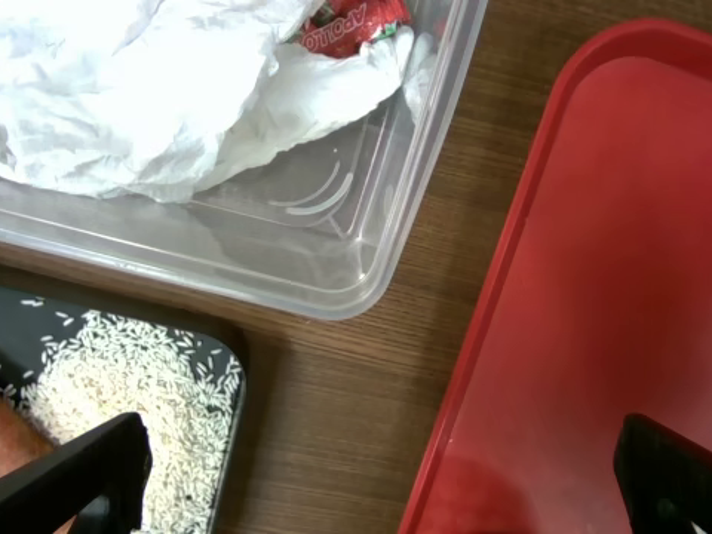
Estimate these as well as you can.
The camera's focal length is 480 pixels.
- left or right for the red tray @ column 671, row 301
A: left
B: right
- B
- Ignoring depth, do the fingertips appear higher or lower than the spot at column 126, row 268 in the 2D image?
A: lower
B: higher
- A
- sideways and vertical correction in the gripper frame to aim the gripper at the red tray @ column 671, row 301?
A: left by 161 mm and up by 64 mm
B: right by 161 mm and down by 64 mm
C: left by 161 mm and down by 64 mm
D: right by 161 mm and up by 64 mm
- B
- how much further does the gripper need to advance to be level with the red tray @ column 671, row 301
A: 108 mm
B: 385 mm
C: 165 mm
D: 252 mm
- C
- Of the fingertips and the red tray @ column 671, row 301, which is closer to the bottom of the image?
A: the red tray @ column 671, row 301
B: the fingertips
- B
